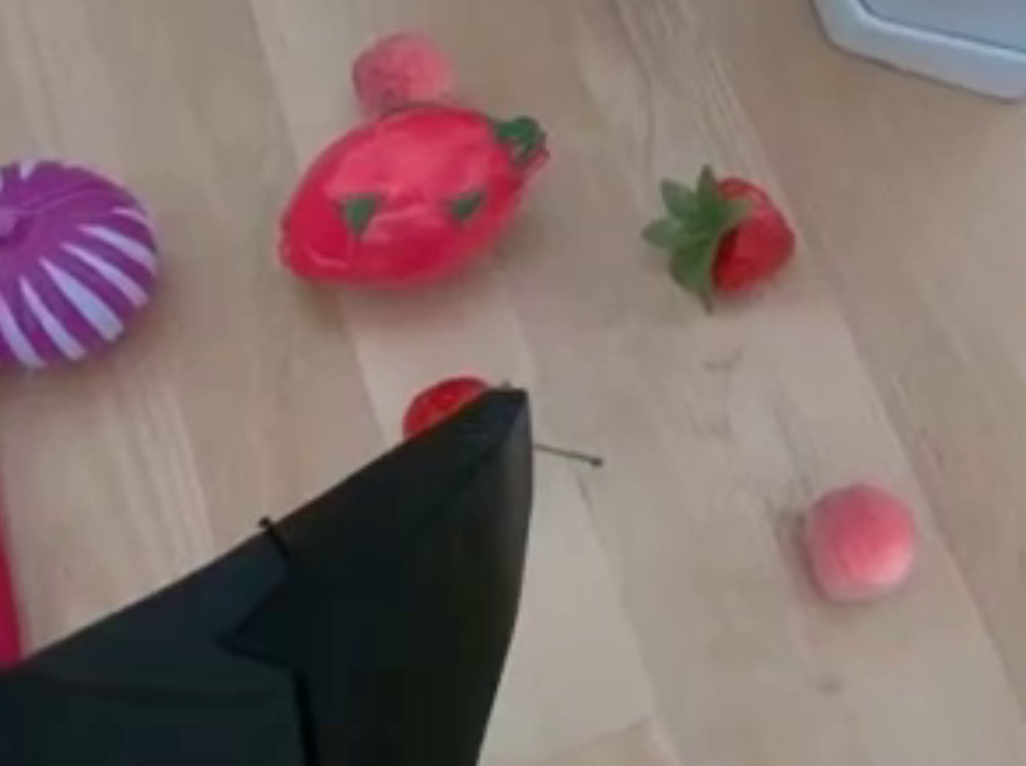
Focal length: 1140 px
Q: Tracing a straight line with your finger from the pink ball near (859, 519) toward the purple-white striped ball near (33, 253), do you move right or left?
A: Left.
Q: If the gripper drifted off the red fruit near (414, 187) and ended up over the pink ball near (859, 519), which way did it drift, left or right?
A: Right.
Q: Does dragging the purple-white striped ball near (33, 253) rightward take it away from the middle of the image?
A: No.
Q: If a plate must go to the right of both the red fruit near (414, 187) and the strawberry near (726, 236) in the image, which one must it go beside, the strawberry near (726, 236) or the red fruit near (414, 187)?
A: The strawberry.
